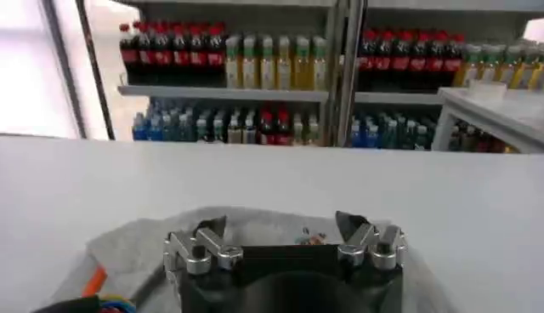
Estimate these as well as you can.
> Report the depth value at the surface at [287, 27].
141.3 cm.
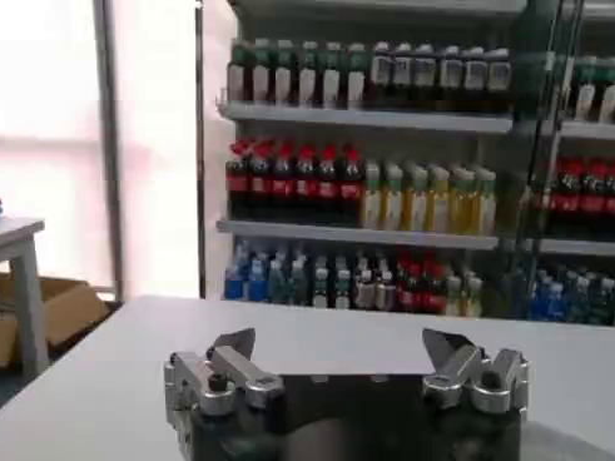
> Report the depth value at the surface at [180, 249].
204.3 cm.
